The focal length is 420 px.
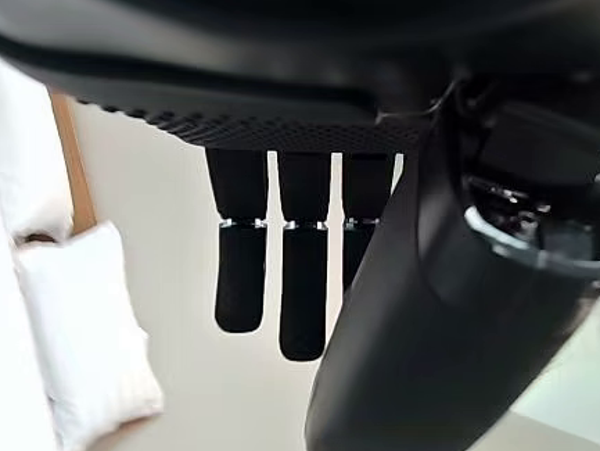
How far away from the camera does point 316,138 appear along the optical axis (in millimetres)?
86

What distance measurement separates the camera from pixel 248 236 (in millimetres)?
154

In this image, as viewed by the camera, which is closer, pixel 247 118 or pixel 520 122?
pixel 520 122

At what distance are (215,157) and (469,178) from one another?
92 mm

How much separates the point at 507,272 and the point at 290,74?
38 millimetres

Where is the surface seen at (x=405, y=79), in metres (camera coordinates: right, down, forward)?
(0.014, -0.019, 0.053)

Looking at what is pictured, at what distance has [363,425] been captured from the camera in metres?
0.07

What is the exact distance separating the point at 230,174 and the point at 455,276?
97mm

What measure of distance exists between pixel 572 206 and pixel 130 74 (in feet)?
0.21

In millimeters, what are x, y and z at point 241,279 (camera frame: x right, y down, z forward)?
(-21, 20, 155)

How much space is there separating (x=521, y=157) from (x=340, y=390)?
0.160ft

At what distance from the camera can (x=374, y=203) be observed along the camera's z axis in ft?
0.45

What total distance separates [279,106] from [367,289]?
32 mm

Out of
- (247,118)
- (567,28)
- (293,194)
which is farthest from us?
(293,194)

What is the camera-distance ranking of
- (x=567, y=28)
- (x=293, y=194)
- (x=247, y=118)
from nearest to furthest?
(x=567, y=28)
(x=247, y=118)
(x=293, y=194)

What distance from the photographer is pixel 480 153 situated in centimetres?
5.5

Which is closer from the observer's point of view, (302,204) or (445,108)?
(445,108)

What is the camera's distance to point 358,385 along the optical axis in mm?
70

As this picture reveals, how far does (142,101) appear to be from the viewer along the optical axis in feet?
0.21

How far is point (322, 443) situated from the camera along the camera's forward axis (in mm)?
81

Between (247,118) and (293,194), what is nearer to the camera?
(247,118)

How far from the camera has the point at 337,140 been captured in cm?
8.7

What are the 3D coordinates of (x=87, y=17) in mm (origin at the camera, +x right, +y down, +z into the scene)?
(-24, -23, 51)
